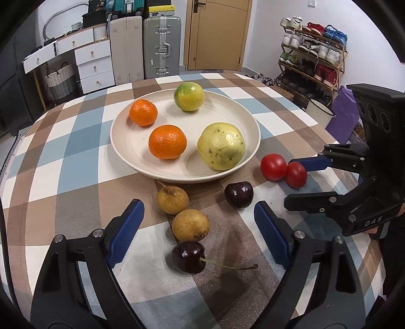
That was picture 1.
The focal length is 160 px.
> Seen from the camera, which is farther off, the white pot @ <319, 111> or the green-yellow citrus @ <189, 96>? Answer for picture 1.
white pot
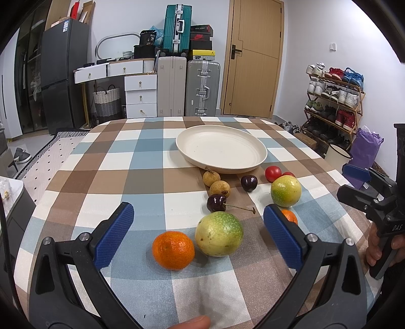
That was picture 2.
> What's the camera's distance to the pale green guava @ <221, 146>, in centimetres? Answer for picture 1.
17
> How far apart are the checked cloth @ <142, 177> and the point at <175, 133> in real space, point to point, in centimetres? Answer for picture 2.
23
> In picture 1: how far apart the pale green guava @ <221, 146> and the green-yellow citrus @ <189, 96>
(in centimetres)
13
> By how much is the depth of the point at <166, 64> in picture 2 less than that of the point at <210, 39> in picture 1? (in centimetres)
30
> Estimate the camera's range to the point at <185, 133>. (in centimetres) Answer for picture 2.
43
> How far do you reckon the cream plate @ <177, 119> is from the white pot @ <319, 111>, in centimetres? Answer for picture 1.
135
